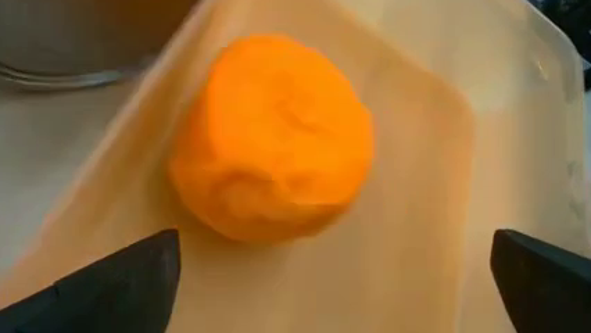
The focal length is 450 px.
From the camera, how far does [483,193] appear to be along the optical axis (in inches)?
10.66

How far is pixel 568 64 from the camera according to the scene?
0.812ft

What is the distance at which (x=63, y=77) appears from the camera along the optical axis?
0.546ft

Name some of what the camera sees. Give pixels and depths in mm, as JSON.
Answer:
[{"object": "orange fruit", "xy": [272, 140], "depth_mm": 143}, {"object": "flat translucent orange tray", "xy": [433, 260], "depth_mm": 230}]

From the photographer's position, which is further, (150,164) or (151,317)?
(150,164)

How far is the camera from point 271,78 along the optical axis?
15.2cm

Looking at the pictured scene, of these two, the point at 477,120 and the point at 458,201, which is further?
the point at 477,120

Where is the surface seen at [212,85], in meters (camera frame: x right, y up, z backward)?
(-0.026, 0.026, -0.143)

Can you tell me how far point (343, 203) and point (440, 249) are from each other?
10.9cm

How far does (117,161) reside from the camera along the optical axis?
0.554 ft

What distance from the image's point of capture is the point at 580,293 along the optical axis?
0.253ft

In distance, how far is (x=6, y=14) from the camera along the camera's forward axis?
126 millimetres

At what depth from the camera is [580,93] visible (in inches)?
9.30

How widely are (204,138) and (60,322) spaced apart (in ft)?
0.268

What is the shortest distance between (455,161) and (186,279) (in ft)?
0.589

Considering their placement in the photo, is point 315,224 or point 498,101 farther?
point 498,101

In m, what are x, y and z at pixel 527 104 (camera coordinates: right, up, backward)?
(0.142, 0.038, -0.273)

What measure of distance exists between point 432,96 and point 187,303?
0.659ft
